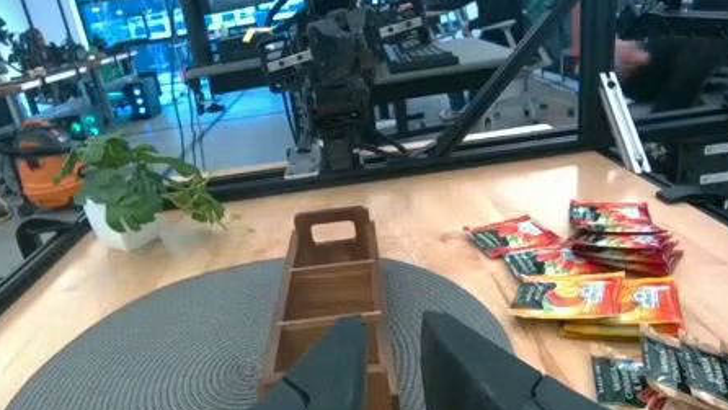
> the depth at the spot at (627, 270)? Roughly is fine.
17 inches
> the depth at the spot at (407, 294)? Roughly is fine.
18 inches
> the depth at the spot at (436, 404)? Roughly is fine.
4 inches
> the depth at the spot at (591, 167)? Roughly is fine.
27 inches
> the depth at the spot at (575, 40)? Roughly is fine.
31 inches
